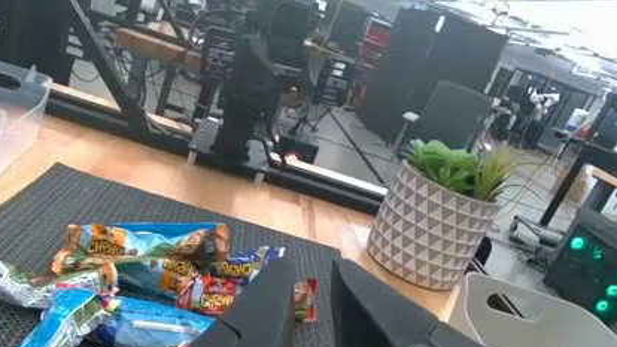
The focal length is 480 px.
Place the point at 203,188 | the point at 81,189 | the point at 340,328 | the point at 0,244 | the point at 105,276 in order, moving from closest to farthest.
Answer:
the point at 340,328
the point at 105,276
the point at 0,244
the point at 81,189
the point at 203,188

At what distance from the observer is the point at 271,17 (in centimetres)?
58.8

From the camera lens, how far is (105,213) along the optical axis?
48.5 centimetres

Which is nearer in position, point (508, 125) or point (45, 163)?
point (45, 163)

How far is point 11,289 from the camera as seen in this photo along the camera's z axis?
31.2 centimetres

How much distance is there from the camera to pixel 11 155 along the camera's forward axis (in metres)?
0.503

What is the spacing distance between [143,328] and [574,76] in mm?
5437

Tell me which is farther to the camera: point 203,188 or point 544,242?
point 544,242

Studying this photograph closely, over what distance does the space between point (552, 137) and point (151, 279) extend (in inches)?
203.52

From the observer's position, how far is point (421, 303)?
1.829ft

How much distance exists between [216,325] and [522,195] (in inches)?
209.67

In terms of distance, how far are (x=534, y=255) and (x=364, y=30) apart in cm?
259.9

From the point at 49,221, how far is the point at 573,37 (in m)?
5.564

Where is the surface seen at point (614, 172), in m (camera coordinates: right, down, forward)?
(2.308, -0.004, 3.850)

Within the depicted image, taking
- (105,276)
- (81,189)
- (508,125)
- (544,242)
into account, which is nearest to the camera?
(105,276)

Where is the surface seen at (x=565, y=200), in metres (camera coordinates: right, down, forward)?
(2.336, 0.253, 4.600)

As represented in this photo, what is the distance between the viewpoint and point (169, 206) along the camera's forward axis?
1.826 ft

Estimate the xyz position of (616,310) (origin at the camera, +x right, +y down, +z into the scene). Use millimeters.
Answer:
(2006, 902, 3264)

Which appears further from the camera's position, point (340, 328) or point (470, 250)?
point (470, 250)

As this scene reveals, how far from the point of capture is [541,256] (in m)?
3.988

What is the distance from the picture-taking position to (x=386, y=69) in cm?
479.1

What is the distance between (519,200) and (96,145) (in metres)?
4.918

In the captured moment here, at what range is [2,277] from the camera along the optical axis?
314 millimetres
